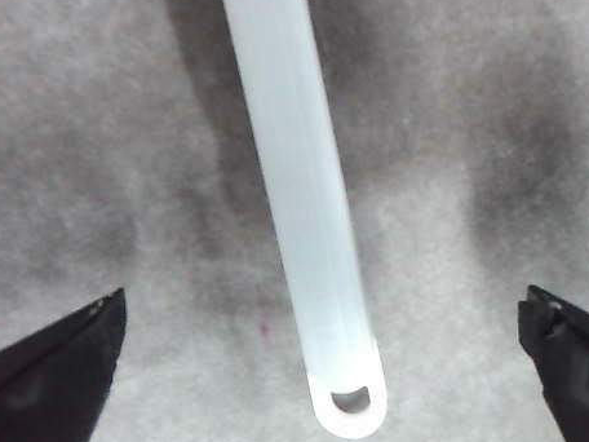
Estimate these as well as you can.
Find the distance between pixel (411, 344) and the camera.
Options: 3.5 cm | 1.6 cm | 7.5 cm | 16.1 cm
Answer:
16.1 cm
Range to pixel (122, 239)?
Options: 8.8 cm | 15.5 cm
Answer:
15.5 cm
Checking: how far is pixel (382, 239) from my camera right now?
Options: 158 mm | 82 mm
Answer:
158 mm
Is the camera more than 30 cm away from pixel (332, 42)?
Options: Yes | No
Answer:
No
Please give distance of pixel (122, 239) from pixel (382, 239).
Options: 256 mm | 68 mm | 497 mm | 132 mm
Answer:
68 mm
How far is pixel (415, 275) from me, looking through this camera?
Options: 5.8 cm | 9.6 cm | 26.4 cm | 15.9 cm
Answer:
15.9 cm
